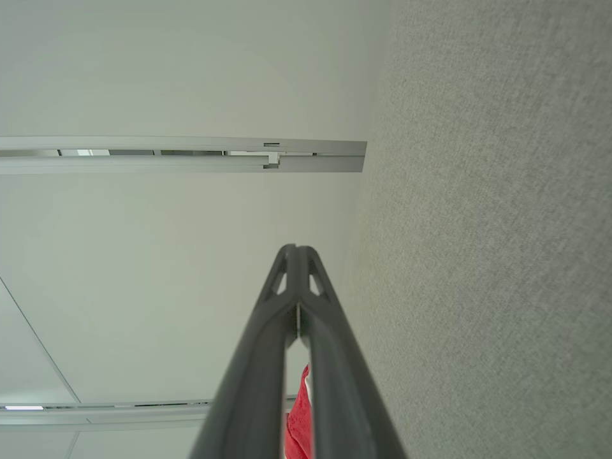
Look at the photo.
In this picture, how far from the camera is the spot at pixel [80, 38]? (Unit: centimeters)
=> around 48 centimeters
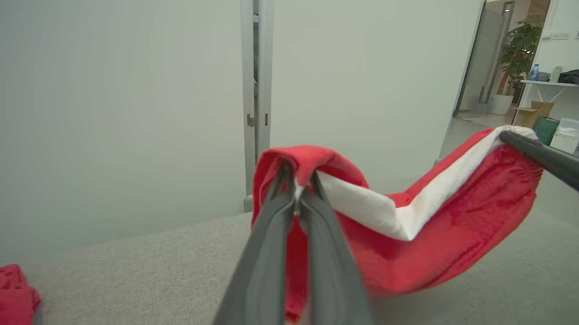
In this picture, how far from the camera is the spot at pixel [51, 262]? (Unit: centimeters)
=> around 28 centimeters
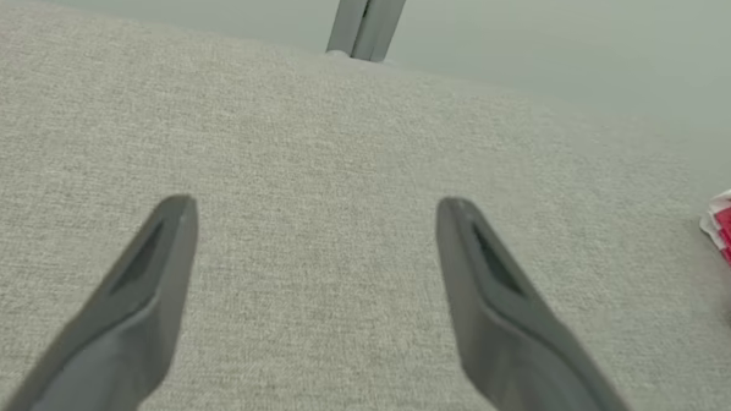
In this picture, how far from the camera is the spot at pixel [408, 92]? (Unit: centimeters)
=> around 38 centimeters
